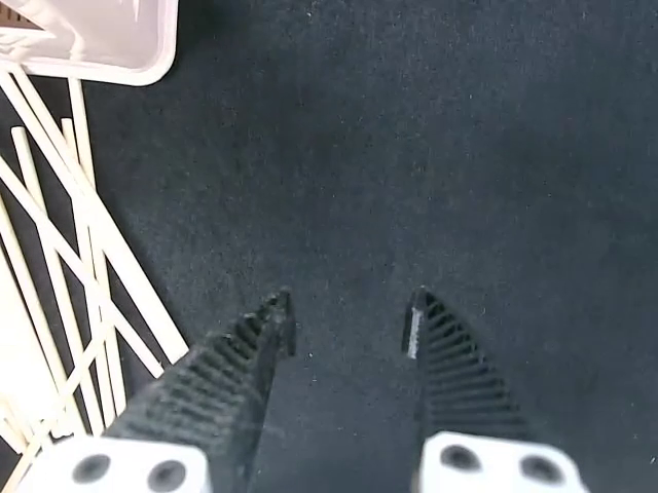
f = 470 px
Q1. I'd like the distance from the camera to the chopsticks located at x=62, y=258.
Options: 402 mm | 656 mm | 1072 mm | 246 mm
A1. 246 mm

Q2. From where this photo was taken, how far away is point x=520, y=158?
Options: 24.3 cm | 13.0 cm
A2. 24.3 cm

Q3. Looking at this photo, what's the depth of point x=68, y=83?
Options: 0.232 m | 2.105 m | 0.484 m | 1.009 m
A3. 0.232 m

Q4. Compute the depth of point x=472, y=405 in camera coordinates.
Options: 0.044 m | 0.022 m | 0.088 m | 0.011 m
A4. 0.088 m

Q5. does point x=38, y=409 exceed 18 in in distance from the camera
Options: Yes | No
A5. No

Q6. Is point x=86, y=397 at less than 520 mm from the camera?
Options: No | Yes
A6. Yes

